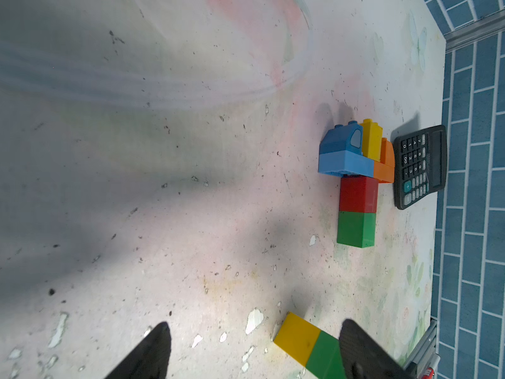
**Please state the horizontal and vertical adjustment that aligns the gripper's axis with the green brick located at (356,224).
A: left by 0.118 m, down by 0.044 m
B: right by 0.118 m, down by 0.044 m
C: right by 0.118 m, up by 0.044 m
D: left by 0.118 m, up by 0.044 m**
B

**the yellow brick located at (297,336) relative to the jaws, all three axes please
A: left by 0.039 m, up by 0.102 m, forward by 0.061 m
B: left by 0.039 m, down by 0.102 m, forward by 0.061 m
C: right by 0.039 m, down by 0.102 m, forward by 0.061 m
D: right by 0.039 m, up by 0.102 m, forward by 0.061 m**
C

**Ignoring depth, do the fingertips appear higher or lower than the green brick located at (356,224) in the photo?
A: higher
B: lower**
B

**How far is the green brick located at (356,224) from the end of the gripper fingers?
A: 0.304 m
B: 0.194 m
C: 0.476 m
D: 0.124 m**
B

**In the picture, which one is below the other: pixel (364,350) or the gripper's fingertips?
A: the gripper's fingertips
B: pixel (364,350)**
B

